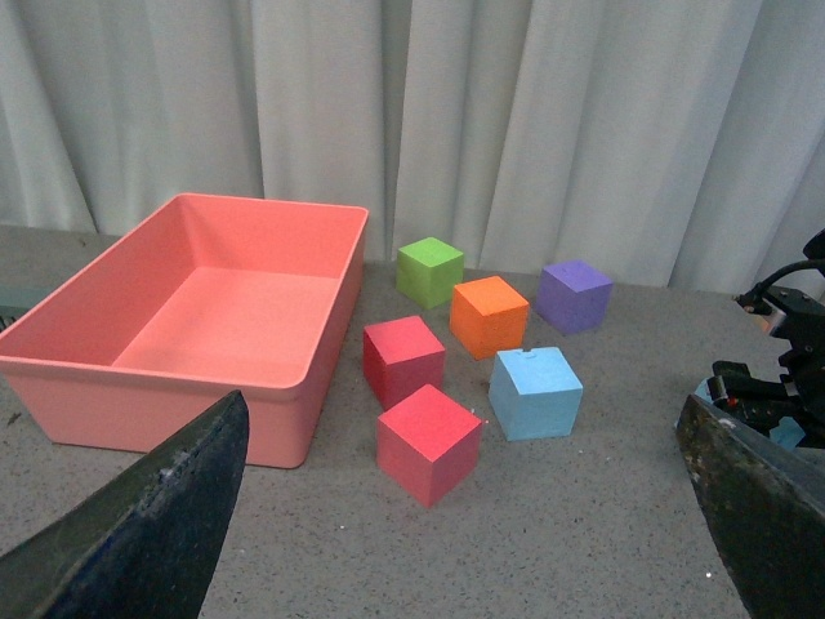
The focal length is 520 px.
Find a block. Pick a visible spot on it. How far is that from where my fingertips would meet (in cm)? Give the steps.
Where the fingertips would meet: pixel (463, 410), depth ≈ 10.2 cm
Block: pixel (428, 432), depth ≈ 39.2 cm
Forward = object depth - fingertip depth = 39.2 - 10.2 = 29.0 cm
Right of the fingertips ≈ 0.3 cm
Down from the fingertips ≈ 6.9 cm
Straight-line distance = √(forward² + right² + down²) = √(29.0² + 0.3² + 6.9²) = 29.8 cm
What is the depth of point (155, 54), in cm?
60.5
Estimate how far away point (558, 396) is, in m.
0.442
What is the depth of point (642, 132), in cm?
60.9
